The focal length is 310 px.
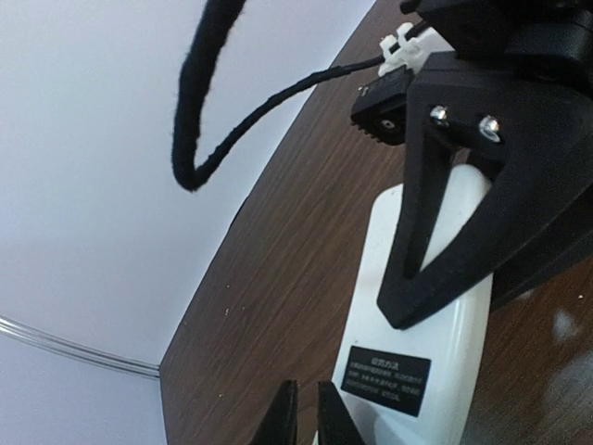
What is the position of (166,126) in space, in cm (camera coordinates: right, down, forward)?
(-26.8, -20.4, 54.3)

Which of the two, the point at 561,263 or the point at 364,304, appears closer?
the point at 561,263

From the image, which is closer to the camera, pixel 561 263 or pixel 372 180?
pixel 561 263

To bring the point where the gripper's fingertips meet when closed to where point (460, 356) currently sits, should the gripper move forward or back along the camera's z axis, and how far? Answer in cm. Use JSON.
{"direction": "back", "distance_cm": 2.2}

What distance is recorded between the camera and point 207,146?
0.590 metres

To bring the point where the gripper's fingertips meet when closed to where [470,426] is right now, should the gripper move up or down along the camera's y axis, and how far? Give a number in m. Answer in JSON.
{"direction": "down", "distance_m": 0.078}

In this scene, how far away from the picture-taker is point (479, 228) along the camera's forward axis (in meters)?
0.064

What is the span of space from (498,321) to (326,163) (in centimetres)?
31.2

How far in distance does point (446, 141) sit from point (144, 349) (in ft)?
2.876

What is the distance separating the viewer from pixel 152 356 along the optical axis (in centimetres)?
75.0

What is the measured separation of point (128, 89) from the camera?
48.3cm

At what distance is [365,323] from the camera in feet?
0.347

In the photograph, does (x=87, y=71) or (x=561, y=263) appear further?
(x=87, y=71)

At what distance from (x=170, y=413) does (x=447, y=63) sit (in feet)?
2.342

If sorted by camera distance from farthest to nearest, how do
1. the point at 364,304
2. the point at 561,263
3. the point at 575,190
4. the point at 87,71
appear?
the point at 87,71, the point at 364,304, the point at 561,263, the point at 575,190

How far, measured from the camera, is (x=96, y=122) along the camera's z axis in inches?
19.06

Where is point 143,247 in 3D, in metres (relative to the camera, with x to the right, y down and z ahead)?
(-0.354, 0.033, 0.624)

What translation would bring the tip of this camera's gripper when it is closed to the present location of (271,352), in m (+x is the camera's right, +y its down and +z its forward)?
(-0.041, 0.095, 0.269)

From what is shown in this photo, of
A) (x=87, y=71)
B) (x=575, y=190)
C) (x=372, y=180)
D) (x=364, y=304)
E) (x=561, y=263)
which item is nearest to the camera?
(x=575, y=190)

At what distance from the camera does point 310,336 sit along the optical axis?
32.2 centimetres

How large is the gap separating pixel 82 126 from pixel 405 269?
63.6 centimetres

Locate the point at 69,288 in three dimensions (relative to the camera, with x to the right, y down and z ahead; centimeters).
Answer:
(-55.7, 13.5, 58.7)

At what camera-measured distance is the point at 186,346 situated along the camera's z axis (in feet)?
1.952

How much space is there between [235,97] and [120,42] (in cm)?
25.8

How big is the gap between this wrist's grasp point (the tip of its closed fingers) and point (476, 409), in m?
0.150

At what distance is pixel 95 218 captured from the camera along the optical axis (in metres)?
0.558

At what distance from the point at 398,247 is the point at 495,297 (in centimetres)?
3.7
